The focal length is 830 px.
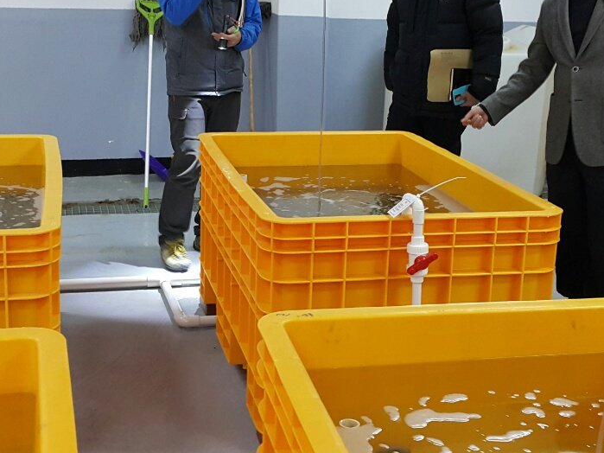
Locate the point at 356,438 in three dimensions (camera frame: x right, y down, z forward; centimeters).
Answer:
(7, 29, 115)

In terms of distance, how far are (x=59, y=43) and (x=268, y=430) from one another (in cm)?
382

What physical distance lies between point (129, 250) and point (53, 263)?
1.95 metres

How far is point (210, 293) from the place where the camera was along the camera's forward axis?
273 centimetres

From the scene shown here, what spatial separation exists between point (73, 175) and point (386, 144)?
2.59 metres

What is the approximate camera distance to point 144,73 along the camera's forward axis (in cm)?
466

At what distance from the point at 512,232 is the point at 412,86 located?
4.52 ft

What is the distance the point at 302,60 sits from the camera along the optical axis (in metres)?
4.53

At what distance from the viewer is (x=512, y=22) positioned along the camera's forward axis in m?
4.79

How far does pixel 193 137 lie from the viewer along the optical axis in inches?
125

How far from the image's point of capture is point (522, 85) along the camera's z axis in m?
2.49

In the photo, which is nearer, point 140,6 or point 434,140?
point 434,140

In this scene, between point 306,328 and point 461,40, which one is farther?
point 461,40

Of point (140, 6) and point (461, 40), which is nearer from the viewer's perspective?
point (461, 40)

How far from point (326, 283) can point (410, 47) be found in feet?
5.00

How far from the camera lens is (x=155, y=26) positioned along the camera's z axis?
4482mm

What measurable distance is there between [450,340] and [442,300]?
1.47 ft

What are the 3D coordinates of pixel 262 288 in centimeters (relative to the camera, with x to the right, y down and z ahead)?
(-8, 13, 173)

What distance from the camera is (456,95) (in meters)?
2.89

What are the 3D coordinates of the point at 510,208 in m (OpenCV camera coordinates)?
(0.48, -0.04, 1.91)

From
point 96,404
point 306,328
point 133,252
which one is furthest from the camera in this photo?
point 133,252

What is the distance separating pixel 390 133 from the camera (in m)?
2.73

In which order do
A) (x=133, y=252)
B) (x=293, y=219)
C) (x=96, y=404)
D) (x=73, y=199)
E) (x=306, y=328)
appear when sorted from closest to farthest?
1. (x=306, y=328)
2. (x=293, y=219)
3. (x=96, y=404)
4. (x=133, y=252)
5. (x=73, y=199)
